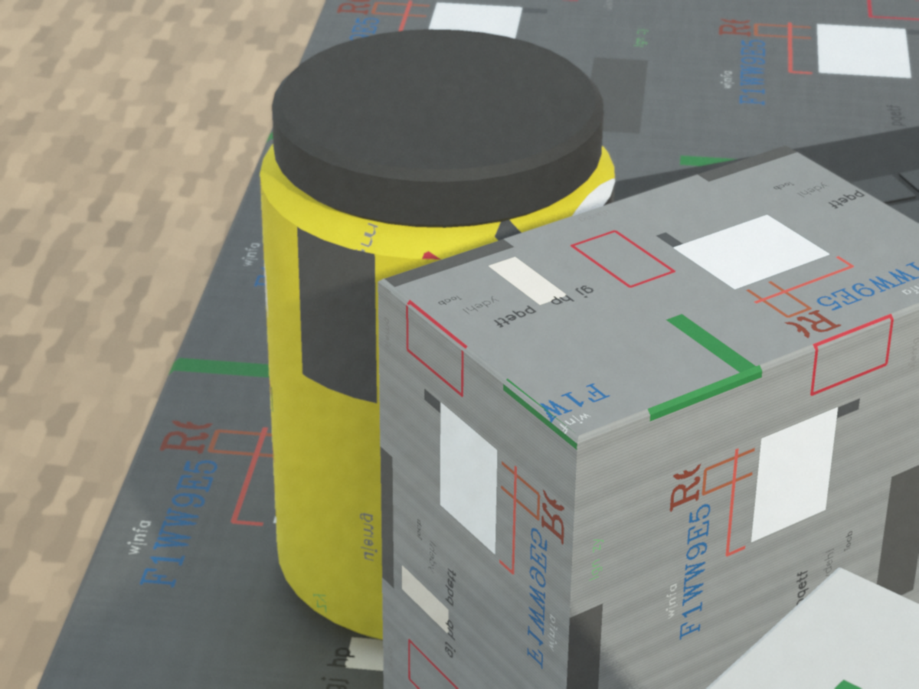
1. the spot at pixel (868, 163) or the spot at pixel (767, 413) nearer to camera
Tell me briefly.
the spot at pixel (767, 413)
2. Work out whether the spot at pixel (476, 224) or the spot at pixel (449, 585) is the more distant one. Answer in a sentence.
The spot at pixel (476, 224) is deeper.
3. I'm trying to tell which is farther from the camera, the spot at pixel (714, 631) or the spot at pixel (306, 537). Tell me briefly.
Probably the spot at pixel (306, 537).
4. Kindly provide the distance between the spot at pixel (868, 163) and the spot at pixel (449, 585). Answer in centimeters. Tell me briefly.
approx 39.9 centimeters
